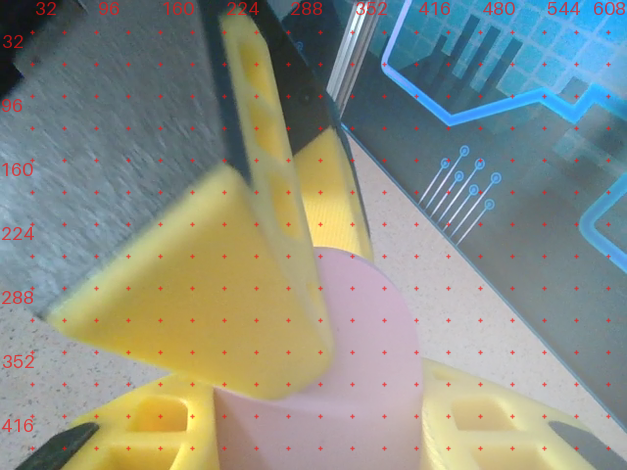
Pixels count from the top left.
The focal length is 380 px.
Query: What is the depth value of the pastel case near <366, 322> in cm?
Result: 7 cm
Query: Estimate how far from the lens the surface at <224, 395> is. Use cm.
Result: 7 cm
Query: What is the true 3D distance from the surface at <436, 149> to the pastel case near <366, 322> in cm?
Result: 67 cm
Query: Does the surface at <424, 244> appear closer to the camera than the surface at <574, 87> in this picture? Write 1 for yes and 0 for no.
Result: 0
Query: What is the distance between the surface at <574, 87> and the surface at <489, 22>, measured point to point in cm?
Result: 17 cm
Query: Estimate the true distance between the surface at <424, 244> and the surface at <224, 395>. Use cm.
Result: 60 cm
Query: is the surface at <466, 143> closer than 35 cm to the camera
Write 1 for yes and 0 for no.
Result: 0
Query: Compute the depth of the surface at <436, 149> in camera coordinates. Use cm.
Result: 69 cm
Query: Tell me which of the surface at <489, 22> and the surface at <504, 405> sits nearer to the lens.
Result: The surface at <504, 405>
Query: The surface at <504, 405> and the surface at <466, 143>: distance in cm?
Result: 64 cm
